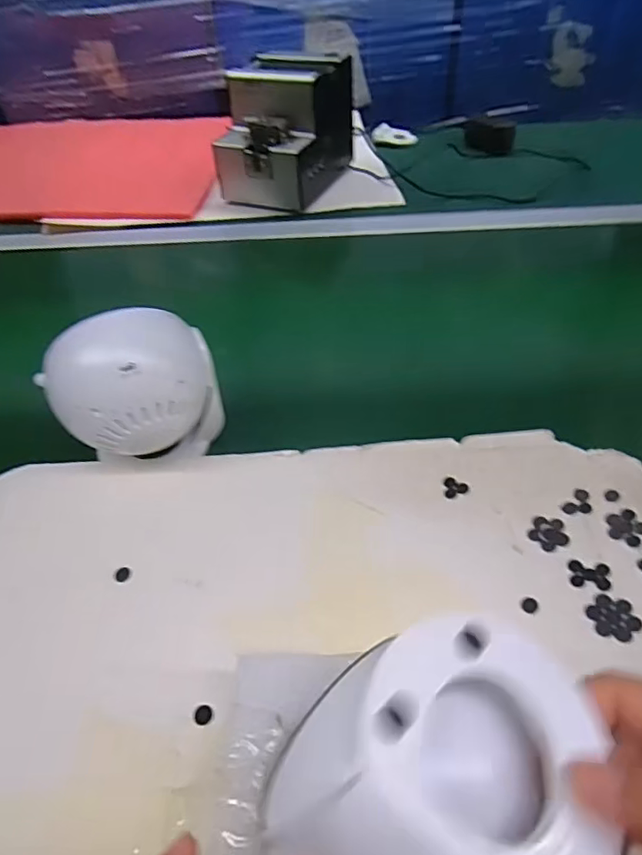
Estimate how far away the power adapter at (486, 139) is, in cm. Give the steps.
Opposite edges: (463, 136), (515, 136)
True size ≈ 8.3 cm
Size in the image = 515 − 463 = 52 px
Focal length ≈ 560 px
Depth = focal length × true size ÷ size in the image = 560 × 8.3 ÷ 52 = 89.4 cm
